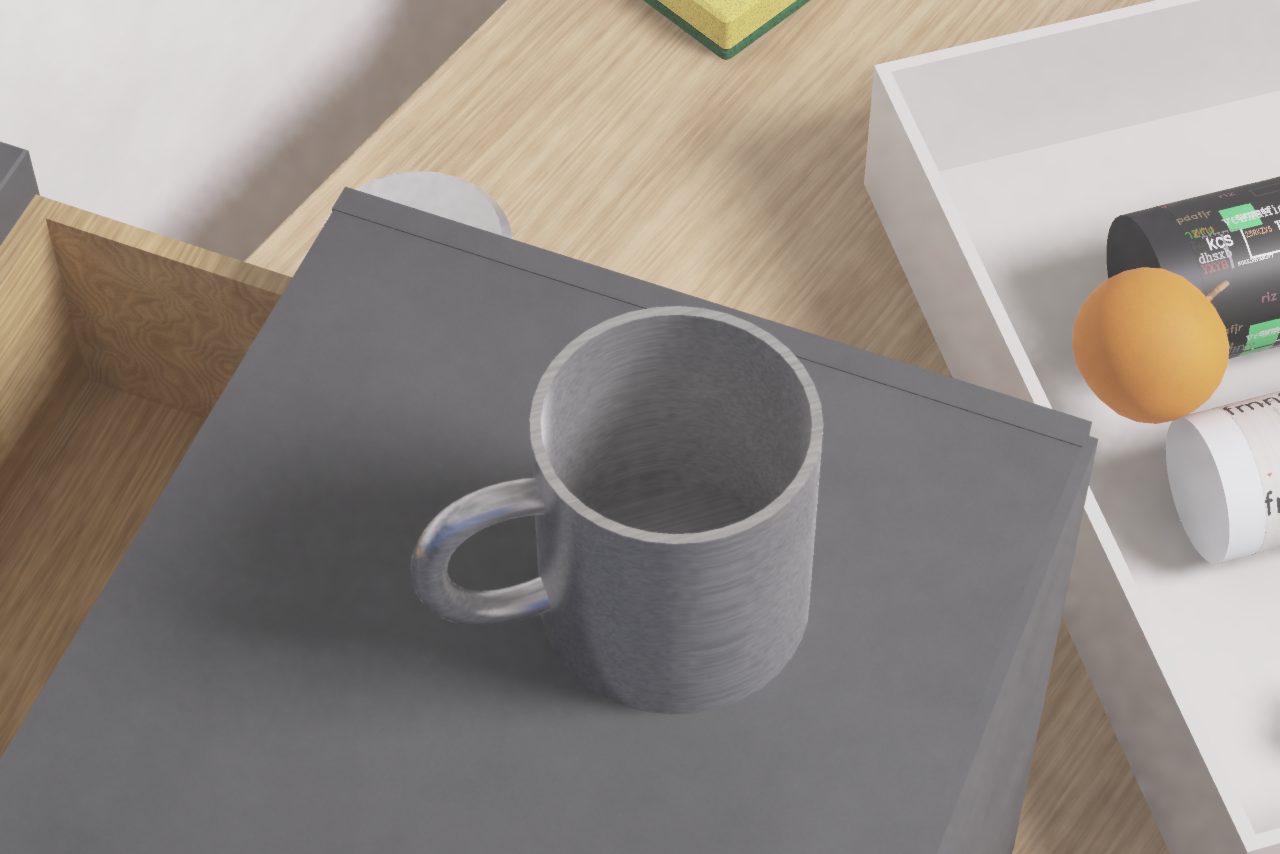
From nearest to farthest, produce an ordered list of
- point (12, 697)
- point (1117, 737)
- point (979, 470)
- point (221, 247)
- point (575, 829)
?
1. point (575, 829)
2. point (979, 470)
3. point (12, 697)
4. point (1117, 737)
5. point (221, 247)

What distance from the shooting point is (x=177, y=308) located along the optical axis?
100.3 centimetres

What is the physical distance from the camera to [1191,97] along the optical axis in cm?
130.8

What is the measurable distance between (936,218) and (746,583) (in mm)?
434

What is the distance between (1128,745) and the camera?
3.686 ft

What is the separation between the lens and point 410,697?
0.845 meters

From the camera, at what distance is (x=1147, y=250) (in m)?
1.191

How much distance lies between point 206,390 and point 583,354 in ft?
0.859

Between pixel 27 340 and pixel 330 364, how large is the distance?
146mm

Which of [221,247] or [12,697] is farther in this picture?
[221,247]

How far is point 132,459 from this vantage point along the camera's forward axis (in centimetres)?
104.3

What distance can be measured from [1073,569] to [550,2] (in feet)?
1.283

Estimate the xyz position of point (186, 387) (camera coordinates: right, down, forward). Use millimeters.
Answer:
(-158, -14, 1041)

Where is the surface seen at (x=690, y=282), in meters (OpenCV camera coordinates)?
(0.021, -0.061, 1.265)

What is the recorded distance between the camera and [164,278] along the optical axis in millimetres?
992

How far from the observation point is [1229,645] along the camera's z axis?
115.5cm

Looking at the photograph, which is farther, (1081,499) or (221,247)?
(221,247)

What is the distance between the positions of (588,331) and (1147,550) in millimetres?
433

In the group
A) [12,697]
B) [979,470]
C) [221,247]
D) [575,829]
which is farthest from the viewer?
[221,247]

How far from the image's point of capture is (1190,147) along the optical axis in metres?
1.304

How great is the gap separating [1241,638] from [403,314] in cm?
40.0

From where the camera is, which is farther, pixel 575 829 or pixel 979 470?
pixel 979 470

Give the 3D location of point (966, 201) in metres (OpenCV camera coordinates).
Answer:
(0.140, -0.097, 1.287)
